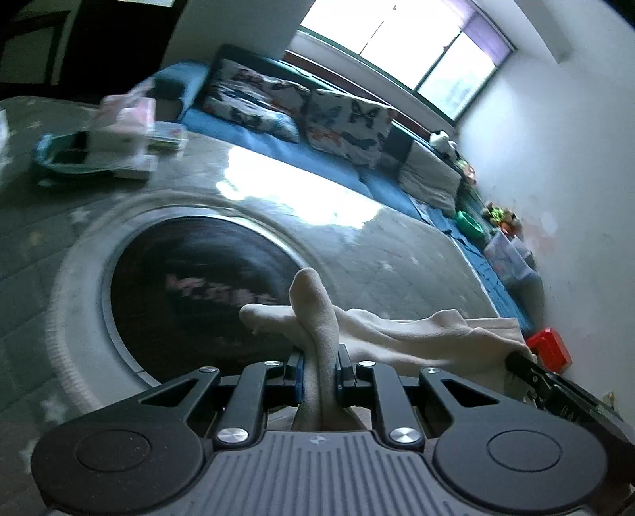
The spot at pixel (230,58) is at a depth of 55.3 inches.
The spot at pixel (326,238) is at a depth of 17.1 inches.
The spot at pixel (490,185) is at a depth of 92.8 inches.
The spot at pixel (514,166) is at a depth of 84.0 inches.
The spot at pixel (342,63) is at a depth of 82.4 inches.
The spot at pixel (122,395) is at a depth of 6.6 inches.
